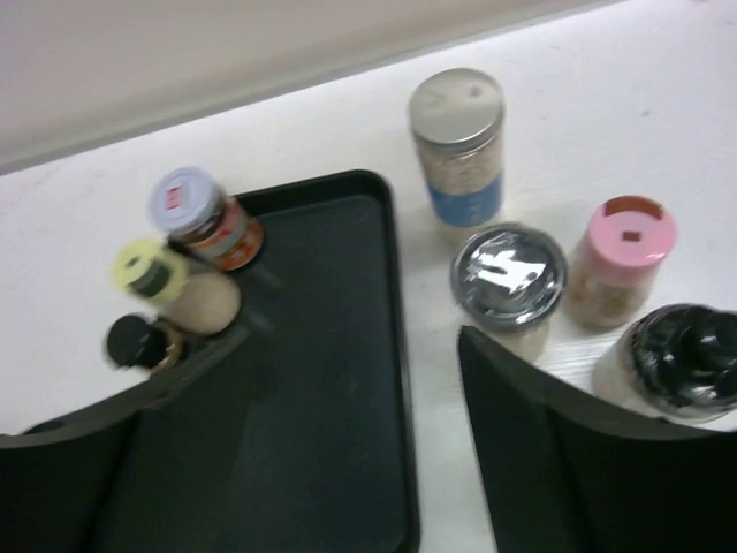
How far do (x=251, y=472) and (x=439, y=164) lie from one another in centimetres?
29.0

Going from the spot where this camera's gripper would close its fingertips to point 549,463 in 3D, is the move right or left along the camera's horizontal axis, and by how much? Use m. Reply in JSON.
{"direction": "right", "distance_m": 0.035}

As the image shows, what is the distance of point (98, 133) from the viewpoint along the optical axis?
0.604 metres

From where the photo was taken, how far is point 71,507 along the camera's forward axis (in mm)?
61

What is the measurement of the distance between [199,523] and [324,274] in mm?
332

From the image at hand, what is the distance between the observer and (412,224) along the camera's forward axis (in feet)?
1.390

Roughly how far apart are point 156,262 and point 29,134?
0.438 m

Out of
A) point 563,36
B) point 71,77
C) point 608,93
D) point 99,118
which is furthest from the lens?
point 99,118

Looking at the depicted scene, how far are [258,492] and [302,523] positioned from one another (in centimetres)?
4.6

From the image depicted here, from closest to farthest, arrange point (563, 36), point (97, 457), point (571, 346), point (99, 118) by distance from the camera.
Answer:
point (97, 457)
point (571, 346)
point (563, 36)
point (99, 118)

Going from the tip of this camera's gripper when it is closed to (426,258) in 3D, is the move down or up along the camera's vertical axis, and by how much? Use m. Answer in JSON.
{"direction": "up", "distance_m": 0.039}

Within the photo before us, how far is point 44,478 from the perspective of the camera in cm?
5.5

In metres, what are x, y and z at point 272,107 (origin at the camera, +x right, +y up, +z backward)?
(-0.115, 0.203, -0.530)

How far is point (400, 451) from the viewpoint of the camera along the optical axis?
13.86 inches

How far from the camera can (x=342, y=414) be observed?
14.79 inches

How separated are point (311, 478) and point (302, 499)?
17mm

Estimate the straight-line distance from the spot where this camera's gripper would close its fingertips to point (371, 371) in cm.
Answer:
24.1

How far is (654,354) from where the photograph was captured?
0.234 m

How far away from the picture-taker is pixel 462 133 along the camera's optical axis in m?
0.270

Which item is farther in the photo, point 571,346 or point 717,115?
point 717,115

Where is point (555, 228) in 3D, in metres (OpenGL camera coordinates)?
(0.158, 0.044, -0.386)

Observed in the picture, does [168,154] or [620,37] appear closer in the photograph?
[620,37]

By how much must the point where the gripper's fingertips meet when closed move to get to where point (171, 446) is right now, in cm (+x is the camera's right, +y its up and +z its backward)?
(-3.5, -1.4, 6.0)

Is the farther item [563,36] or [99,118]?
[99,118]

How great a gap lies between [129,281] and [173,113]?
321mm

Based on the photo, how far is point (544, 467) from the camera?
7.7cm

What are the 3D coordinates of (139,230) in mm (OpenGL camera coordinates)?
(-264, 57, -514)
